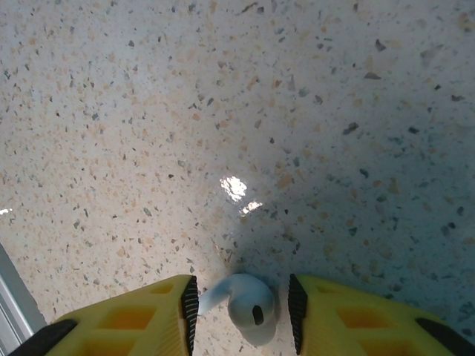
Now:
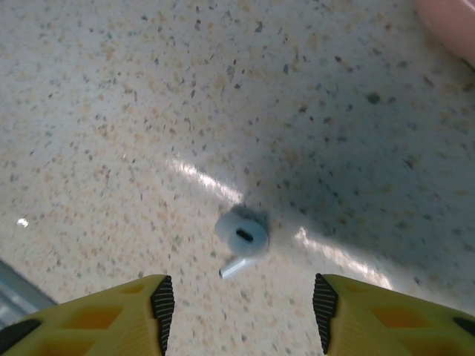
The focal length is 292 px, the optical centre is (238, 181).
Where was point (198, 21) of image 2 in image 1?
[453, 226]
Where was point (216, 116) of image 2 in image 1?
hidden
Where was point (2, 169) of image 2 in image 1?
[69, 209]
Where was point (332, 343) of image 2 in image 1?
on the gripper
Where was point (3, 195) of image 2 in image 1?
[57, 233]
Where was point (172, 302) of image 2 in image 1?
on the gripper
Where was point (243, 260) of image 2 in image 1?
out of view
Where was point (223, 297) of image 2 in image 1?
out of view
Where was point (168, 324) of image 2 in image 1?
on the gripper
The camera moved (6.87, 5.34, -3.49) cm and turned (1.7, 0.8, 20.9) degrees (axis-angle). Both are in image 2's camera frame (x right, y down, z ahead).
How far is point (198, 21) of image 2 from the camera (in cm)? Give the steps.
Match in image 1: (453, 226)
Lens distortion: small
Corrected for the turn = (453, 226) rotated by (-1.7, -0.8, -20.9) degrees = (450, 156)
Shift in x = 450 - 198 = 252 px
Pixels from centre = 450 - 238 = 212 px
Depth = (focal length × move right - pixels from centre × move ahead) / shift = (292 × 6.87 - 212 × (-3.49)) / 252 = (2006.04 - (-739.88)) / 252 = 2745.92 / 252 = 10.9 cm
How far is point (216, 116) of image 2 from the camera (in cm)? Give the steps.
Match in image 1: hidden, so can't triangulate
Estimated depth ≈ 11.5 cm
